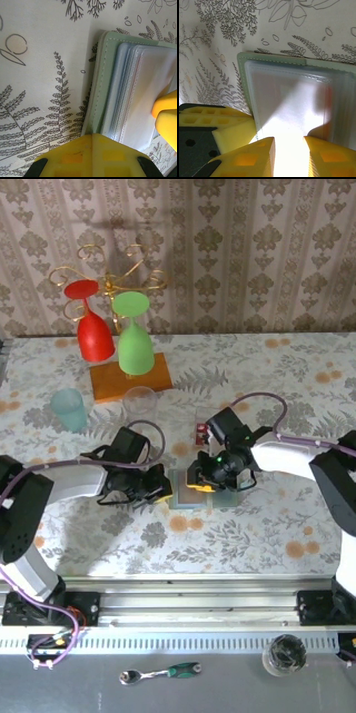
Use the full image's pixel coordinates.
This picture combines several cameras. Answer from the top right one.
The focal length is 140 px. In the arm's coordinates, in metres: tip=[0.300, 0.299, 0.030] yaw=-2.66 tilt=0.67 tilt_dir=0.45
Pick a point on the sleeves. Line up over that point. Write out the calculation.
Sleeves: pixel (286, 92)
Where the gripper would land: (295, 137)
Error right in the picture ≈ -0.005 m
Error up in the picture ≈ 0.033 m
Picture right, in the arm's axes = (cos(yaw), sin(yaw)) = (cos(-2.66), sin(-2.66)) = (-0.886, -0.463)
Picture up, in the arm's axes = (-sin(yaw), cos(yaw)) = (0.463, -0.886)
Move = error right × picture right + error up × picture up = -0.005 × (-0.886, -0.463) + 0.033 × (0.463, -0.886) = (0.020, -0.027) m
Target = tip + move = (0.300, 0.299) + (0.020, -0.027) = (0.320, 0.272) m
Length of the move = √(0.020² + (-0.027)²) = 0.034 m
Lined up before the move (within 0.02 m)? 0.034 ≥ 0.02, so no
